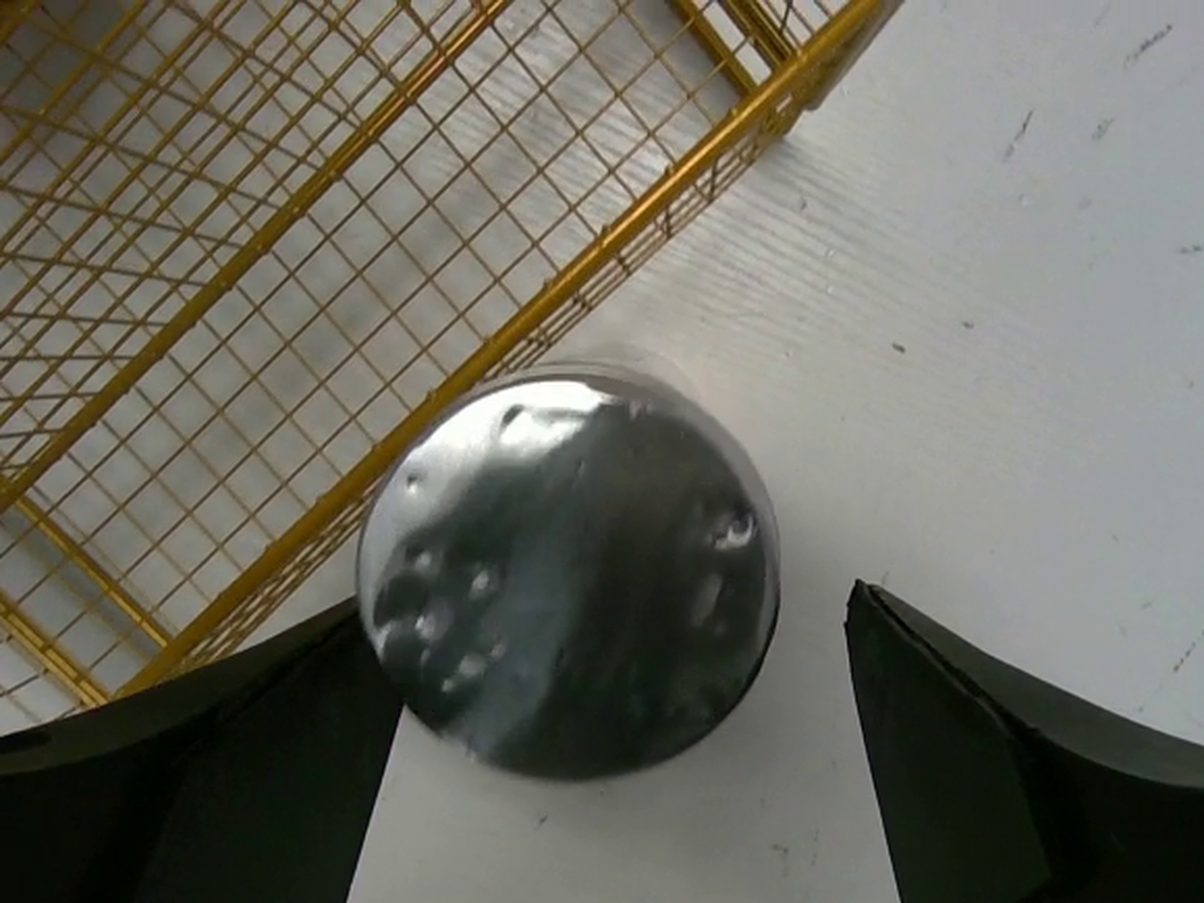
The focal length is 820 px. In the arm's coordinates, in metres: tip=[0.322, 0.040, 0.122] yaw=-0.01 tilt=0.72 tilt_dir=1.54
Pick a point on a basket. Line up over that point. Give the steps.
Basket: pixel (293, 219)
Going straight down, the gripper lands at: (630, 600)
Gap right in the image ≈ -0.100 m
Gap up in the image ≈ 0.084 m
Image right, in the arm's axes = (cos(yaw), sin(yaw)) = (cos(-0.01), sin(-0.01)) = (1.000, -0.010)
Image up, in the arm's axes = (-sin(yaw), cos(yaw)) = (0.010, 1.000)
Move = gap right * image right + gap up * image up = -0.100 * (1.000, -0.010) + 0.084 * (0.010, 1.000) = (-0.099, 0.085) m
New position = tip + move = (0.322, 0.040) + (-0.099, 0.085) = (0.223, 0.125) m
Distance to move = sqrt((-0.099)^2 + 0.085^2) = 0.130 m
Lined up already (within 0.02 m)? 0.130 >= 0.02, so no
